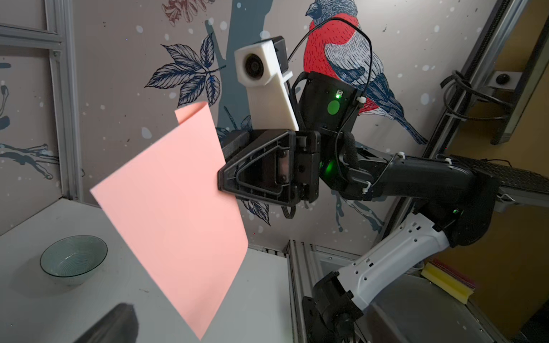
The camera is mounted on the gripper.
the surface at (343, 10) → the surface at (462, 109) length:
38 cm
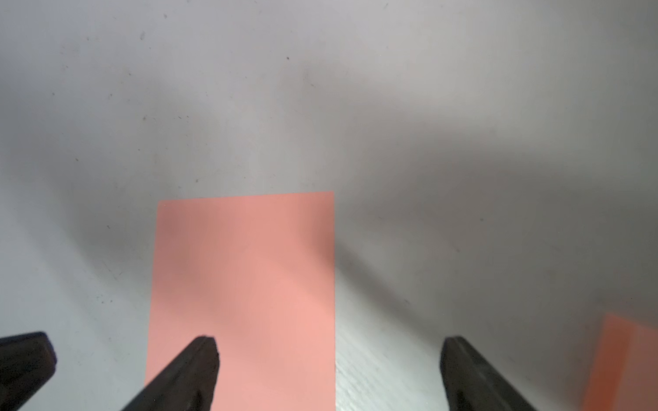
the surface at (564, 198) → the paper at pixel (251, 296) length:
15 cm
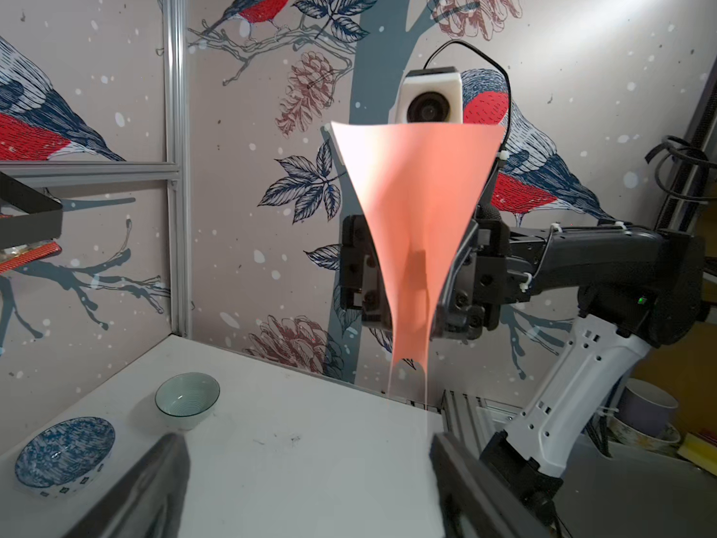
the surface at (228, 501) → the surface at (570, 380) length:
50 cm
